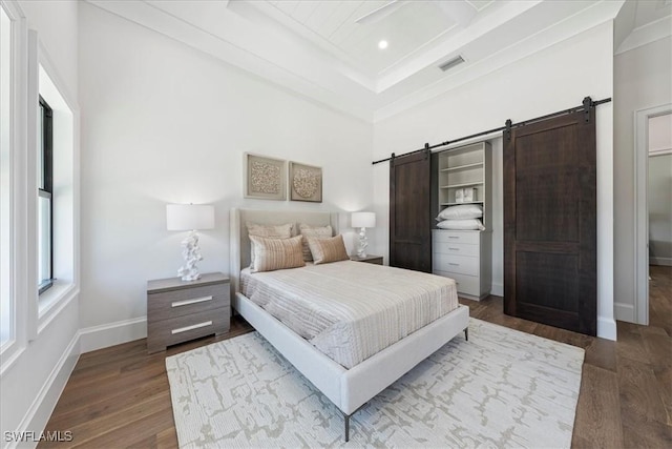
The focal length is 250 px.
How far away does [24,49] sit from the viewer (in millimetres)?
1162

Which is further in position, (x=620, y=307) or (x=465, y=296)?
(x=465, y=296)

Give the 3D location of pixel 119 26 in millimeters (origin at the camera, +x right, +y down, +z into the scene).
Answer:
(-2035, -1853, 2355)

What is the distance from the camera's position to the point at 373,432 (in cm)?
135

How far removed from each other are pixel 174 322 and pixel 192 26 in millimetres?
2889

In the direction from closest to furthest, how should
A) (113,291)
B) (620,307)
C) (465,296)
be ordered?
(113,291)
(620,307)
(465,296)

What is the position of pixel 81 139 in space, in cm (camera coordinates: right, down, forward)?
(-219, -73, 216)

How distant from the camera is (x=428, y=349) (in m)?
1.88

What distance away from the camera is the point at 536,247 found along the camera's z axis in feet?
9.09

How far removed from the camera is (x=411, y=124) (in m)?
4.17

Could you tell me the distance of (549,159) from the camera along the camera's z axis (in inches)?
106

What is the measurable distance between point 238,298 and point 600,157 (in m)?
3.91

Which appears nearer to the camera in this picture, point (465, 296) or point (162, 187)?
point (162, 187)

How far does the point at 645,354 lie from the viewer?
208 cm

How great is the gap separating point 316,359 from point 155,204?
7.21 feet

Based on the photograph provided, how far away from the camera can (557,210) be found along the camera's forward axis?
104 inches

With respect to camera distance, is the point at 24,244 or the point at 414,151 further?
the point at 414,151

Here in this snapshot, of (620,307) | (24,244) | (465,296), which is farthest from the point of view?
(465,296)

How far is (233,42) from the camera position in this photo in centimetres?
276

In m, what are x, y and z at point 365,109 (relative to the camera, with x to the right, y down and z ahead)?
(0.54, -2.05, 4.50)

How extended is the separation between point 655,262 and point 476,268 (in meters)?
5.81

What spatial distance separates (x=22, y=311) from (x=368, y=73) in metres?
4.14

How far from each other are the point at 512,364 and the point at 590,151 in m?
2.15
